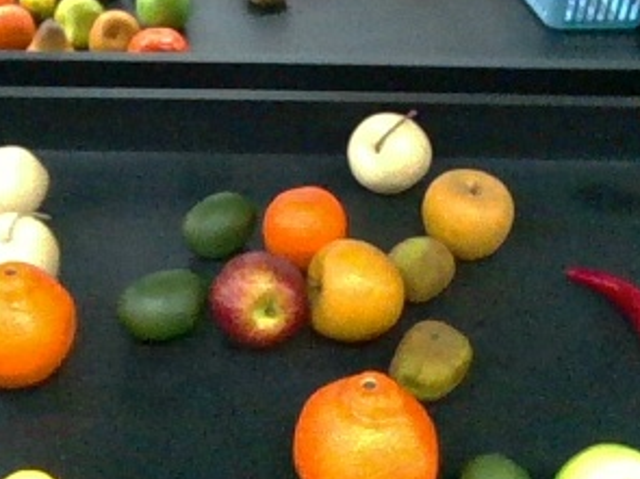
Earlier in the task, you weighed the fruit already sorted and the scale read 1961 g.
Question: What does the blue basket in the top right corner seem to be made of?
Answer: Plastic

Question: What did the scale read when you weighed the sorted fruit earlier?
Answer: 1961 g

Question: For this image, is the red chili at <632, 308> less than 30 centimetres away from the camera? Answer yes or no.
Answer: No

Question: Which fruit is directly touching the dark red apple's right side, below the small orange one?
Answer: A yellowish-brown round fruit

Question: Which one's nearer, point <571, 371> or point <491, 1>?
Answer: Point <571, 371>

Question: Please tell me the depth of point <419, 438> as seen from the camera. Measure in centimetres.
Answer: 57.4 centimetres

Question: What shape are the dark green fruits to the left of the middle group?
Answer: They are oval, a bit like eggs.

